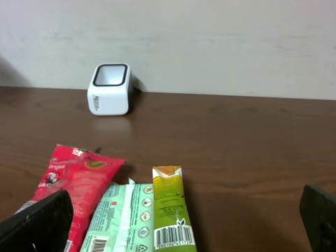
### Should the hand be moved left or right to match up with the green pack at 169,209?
left

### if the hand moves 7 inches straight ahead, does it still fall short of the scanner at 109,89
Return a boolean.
true

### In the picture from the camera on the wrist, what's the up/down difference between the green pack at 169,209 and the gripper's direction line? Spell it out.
four inches down

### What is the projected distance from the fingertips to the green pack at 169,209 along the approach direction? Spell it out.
four inches

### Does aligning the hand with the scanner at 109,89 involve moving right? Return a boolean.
false

